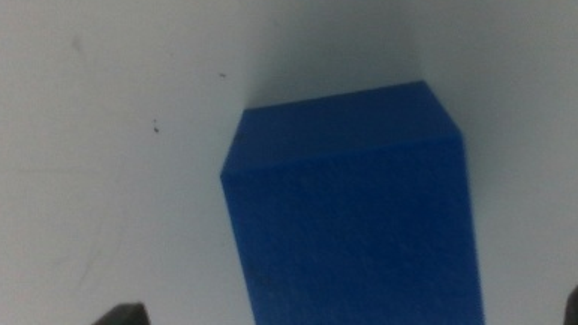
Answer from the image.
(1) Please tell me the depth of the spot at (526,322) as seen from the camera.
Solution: Its depth is about 0.189 m.
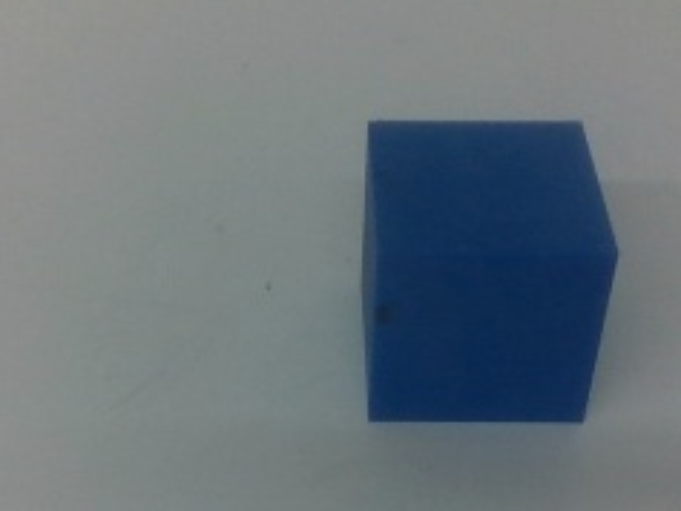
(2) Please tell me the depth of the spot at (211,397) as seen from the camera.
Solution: Its depth is about 0.294 m.
